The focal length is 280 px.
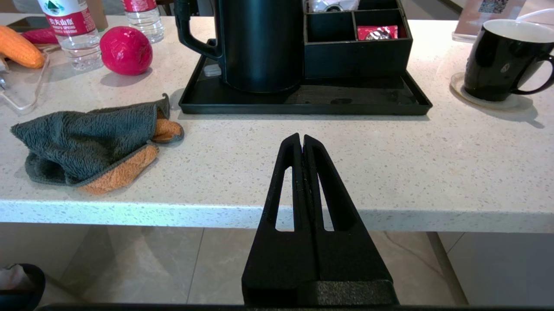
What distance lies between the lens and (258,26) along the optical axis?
37.5 centimetres

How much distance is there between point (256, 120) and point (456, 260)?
1.069m

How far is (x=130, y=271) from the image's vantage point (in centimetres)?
112.9

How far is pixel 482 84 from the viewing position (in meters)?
0.424

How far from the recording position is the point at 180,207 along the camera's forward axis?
0.965 ft

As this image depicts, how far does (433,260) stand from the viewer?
3.768 feet

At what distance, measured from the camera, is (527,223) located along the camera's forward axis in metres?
0.298

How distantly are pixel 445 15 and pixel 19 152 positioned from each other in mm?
1306

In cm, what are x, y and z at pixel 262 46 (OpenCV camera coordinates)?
(-2.1, -16.0, 39.3)

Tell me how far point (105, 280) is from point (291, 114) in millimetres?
1130

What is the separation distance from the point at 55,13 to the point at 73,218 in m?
0.339

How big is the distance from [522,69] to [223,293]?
1.085 m

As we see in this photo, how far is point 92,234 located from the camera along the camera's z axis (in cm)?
124.7

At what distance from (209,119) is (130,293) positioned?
39.30 inches

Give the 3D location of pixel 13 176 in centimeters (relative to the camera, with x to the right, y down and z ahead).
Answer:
(-30.2, 1.7, 31.8)

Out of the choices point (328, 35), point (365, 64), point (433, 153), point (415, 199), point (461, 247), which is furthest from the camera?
point (461, 247)

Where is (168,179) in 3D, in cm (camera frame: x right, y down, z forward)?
(-12.4, 2.1, 31.9)

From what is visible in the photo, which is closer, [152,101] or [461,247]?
[152,101]

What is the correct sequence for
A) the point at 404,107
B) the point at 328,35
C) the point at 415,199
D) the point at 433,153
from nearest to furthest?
the point at 415,199, the point at 433,153, the point at 404,107, the point at 328,35

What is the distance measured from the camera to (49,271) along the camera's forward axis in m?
1.128

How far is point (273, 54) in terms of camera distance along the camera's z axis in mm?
403

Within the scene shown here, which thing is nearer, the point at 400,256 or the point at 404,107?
the point at 404,107

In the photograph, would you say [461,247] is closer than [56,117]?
No
